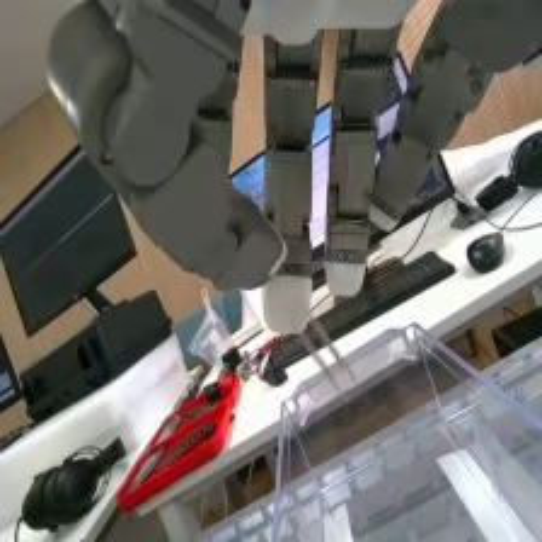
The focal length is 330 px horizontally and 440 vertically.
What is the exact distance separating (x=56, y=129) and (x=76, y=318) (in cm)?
119.2

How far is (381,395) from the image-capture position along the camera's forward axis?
0.768 feet

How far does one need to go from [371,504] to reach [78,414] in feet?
2.841

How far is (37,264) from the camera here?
113.2 cm

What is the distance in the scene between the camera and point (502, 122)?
2.319 m

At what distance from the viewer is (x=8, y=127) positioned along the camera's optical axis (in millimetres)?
2734

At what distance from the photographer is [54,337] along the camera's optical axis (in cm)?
269.6

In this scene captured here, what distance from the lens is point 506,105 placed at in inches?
91.51

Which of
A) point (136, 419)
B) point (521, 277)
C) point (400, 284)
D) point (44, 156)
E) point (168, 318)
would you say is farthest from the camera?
point (44, 156)

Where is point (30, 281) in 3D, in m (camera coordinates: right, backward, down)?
(-0.852, -1.145, 0.031)

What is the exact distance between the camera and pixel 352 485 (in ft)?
0.745

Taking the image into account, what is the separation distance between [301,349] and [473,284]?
358 millimetres

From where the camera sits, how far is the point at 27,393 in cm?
103.1

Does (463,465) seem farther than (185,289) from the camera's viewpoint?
No

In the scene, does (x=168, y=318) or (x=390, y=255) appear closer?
(x=390, y=255)

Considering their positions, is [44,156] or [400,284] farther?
[44,156]

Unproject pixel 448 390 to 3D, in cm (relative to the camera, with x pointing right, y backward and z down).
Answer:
(10.0, -18.9, 5.2)

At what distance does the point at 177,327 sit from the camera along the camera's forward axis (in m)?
2.539

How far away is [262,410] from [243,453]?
0.263ft

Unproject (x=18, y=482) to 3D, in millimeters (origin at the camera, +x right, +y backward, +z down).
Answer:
(-671, -863, 420)

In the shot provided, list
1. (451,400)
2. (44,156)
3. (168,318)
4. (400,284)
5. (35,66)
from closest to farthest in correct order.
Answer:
1. (451,400)
2. (400,284)
3. (168,318)
4. (35,66)
5. (44,156)

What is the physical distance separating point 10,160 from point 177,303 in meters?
1.663

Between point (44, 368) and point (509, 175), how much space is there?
1.417 metres
